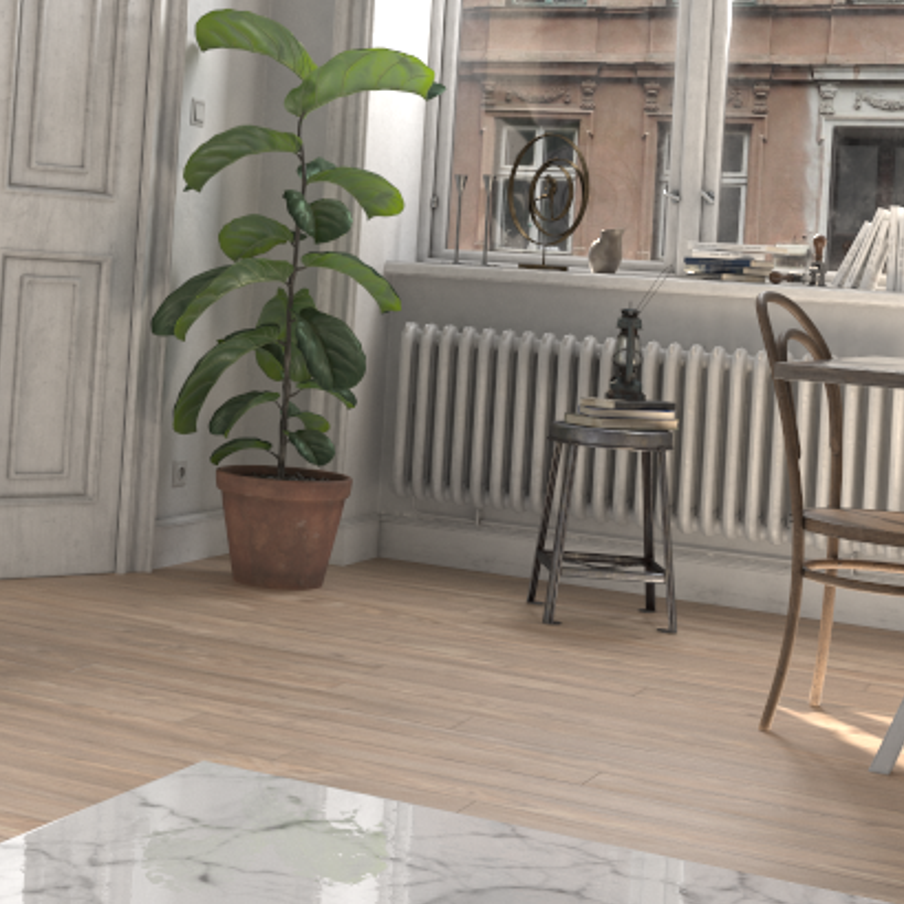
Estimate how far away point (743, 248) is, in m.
5.811
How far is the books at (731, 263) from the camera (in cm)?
582.2
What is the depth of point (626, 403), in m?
5.381
